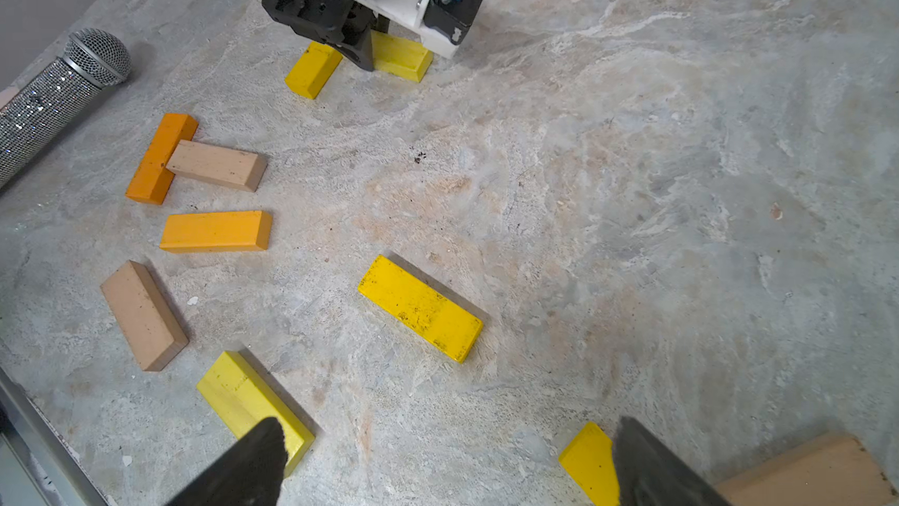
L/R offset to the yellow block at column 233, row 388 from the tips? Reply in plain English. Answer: The horizontal offset in the image from the tool tip to the yellow block at column 233, row 388 is 15.0 centimeters to the left.
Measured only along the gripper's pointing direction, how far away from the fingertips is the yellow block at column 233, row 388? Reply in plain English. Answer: Looking down the gripper's axis, the fingertips are behind the yellow block at column 233, row 388 by 11.4 centimeters.
